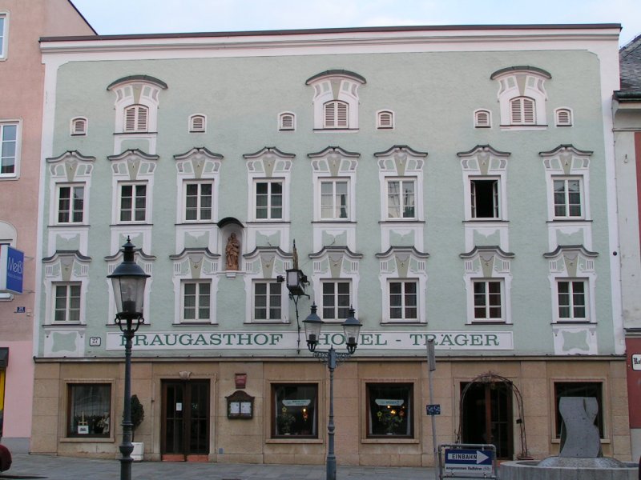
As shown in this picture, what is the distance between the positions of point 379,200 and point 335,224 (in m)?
1.58

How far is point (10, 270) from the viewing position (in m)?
27.3

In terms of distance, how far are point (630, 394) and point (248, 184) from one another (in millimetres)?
13235

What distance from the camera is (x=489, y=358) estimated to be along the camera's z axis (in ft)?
89.5

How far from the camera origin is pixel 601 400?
1061 inches

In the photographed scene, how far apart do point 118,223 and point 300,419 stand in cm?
841

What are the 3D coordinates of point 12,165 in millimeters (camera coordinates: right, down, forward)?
(-9996, -2431, 29312)

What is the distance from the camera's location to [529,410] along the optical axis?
26938 millimetres

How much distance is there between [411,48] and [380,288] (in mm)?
7761

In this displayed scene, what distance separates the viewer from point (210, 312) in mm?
28078

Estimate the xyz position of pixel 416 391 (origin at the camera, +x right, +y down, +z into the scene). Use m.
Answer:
(2.90, 4.60, 27.34)

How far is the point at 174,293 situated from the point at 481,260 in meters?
9.58

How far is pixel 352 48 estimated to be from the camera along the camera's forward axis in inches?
1142

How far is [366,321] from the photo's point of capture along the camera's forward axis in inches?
1088

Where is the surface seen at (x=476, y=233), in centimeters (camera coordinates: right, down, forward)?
(482, -21, 2795)

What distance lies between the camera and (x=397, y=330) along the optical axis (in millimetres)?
27547

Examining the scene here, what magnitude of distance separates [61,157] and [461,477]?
669 inches

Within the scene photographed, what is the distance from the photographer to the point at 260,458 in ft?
89.3
